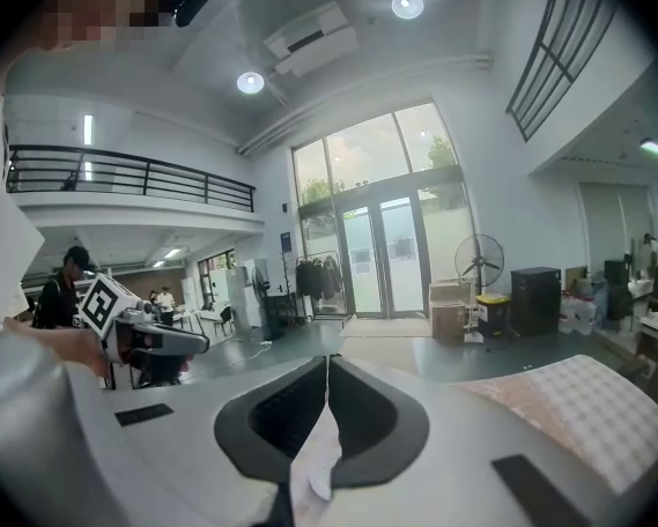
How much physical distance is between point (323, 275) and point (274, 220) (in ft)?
6.126

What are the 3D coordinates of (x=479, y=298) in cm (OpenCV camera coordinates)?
(211.6, 48.6, 195.1)

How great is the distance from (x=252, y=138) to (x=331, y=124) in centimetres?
196.4

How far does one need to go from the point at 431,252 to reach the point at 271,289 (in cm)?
358.8

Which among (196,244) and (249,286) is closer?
(249,286)

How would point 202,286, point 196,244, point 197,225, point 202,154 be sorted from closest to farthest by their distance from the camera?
point 197,225 → point 202,154 → point 196,244 → point 202,286

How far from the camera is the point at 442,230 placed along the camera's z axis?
9.118 feet

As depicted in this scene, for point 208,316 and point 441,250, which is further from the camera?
point 208,316

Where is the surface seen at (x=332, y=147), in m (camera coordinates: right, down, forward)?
(0.074, -2.673, 3.564)

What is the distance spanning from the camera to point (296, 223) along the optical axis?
3824 mm

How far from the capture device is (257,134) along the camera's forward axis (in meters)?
3.867

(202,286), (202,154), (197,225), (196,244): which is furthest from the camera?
(202,286)

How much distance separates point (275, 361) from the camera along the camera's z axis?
84.44 inches

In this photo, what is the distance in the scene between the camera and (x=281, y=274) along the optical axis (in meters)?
3.901

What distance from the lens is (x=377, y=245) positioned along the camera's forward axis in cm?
329.7

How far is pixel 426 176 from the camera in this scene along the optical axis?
2.801 meters

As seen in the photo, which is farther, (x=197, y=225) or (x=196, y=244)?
(x=196, y=244)

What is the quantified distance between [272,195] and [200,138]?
7.236 feet

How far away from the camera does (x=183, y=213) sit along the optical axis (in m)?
2.325

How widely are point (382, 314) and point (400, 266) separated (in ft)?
3.405

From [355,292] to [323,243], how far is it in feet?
4.221

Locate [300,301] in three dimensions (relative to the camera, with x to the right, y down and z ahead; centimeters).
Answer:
(-62.6, 81.3, 366.3)

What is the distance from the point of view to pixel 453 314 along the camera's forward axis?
2.043 metres
